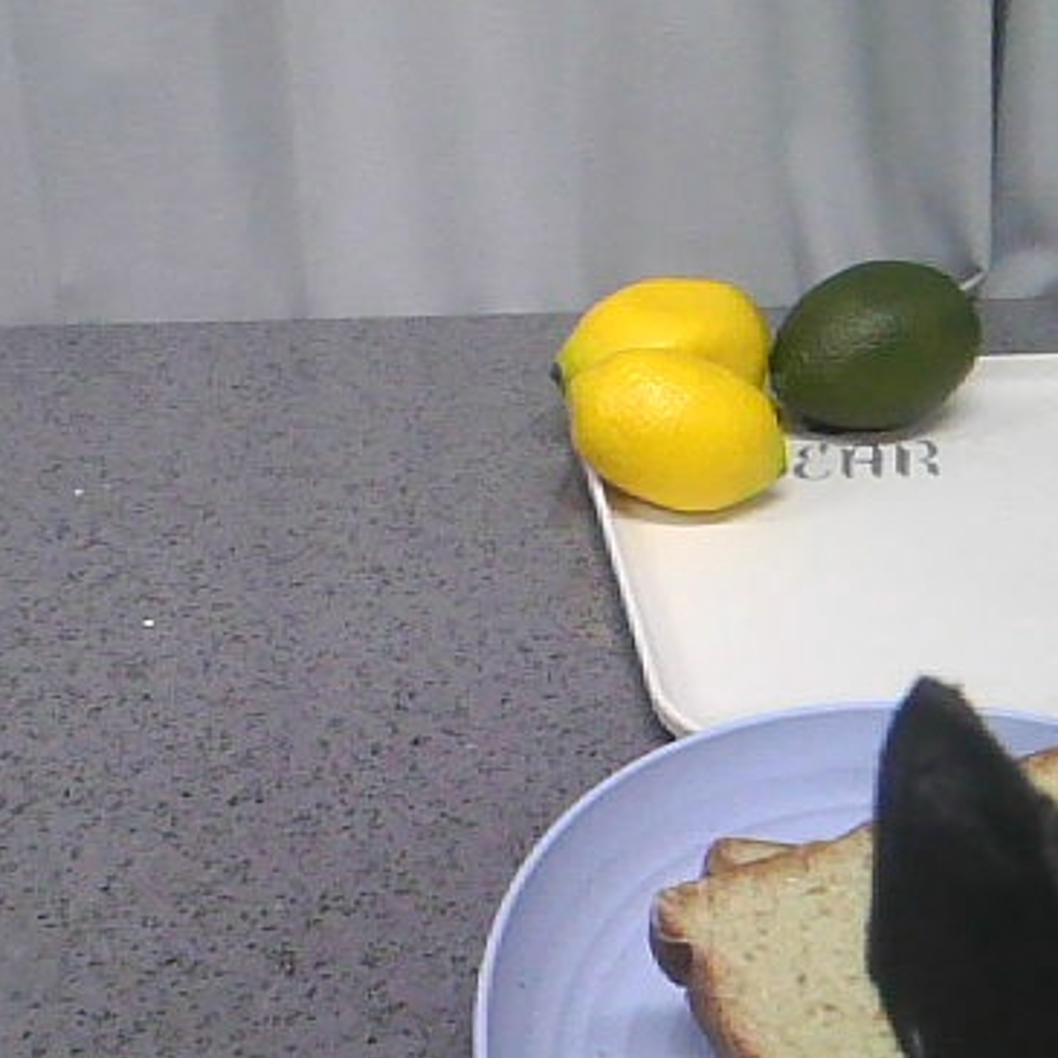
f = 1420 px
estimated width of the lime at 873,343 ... 8 cm.
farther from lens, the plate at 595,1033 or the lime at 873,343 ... The lime.
